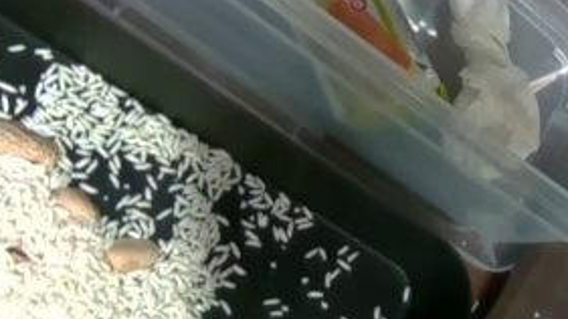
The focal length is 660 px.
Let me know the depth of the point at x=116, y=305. 27 cm
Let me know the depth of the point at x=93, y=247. 27 cm
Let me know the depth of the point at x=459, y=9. 30 cm
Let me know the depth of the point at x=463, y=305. 29 cm
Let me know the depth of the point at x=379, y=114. 23 cm
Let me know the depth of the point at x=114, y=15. 28 cm
